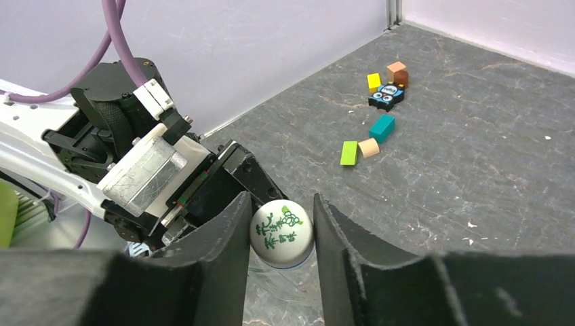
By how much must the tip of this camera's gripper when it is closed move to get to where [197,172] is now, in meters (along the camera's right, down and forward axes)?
(-0.062, -0.010, 0.062)

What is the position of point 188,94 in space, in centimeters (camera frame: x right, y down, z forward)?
(-23.6, -16.9, 70.9)

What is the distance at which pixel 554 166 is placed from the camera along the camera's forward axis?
0.42m

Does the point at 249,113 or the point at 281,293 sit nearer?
the point at 281,293

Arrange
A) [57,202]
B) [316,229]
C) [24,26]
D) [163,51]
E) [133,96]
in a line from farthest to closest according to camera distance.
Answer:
[57,202]
[163,51]
[24,26]
[133,96]
[316,229]

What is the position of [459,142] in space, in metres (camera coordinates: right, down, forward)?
(0.291, -0.036, 0.490)

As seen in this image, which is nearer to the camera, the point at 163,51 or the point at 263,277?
the point at 263,277

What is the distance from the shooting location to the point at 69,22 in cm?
52.9

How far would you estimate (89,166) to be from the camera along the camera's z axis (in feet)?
0.91

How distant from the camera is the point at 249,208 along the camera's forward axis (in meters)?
0.13

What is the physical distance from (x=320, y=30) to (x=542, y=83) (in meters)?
0.49

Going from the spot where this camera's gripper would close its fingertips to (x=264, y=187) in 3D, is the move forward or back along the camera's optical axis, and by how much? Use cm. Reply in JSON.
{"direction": "forward", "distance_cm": 7.7}

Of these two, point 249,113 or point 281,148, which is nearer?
point 281,148

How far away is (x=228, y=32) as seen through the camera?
667 mm

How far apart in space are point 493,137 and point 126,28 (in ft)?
2.29

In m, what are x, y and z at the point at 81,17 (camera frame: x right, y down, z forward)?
(-0.376, -0.268, 0.534)

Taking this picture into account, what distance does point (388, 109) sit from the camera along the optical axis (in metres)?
0.58

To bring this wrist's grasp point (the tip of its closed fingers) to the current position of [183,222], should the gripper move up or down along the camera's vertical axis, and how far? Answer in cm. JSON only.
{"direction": "down", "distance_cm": 2.3}

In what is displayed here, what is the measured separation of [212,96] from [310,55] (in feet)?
0.94

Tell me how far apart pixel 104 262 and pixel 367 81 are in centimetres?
69.3

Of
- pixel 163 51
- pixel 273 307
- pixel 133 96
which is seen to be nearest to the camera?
pixel 133 96

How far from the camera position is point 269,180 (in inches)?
9.10

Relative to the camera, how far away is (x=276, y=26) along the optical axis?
27.89 inches

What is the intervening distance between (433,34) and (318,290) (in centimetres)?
66.1

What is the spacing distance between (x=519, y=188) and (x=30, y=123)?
0.60 metres

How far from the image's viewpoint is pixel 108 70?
0.23 meters

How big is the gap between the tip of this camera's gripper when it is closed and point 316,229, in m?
0.03
